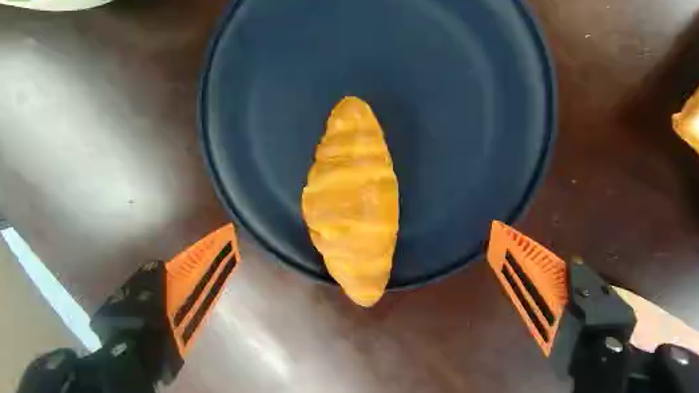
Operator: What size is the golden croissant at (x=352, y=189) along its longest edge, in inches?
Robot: 5.4 in
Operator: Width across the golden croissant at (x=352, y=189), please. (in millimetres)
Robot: 63 mm
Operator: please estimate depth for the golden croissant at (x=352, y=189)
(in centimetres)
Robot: 20.2 cm
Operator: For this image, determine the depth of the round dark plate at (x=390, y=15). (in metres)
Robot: 0.229 m
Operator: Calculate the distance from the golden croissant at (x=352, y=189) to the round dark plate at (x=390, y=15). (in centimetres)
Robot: 12.9 cm
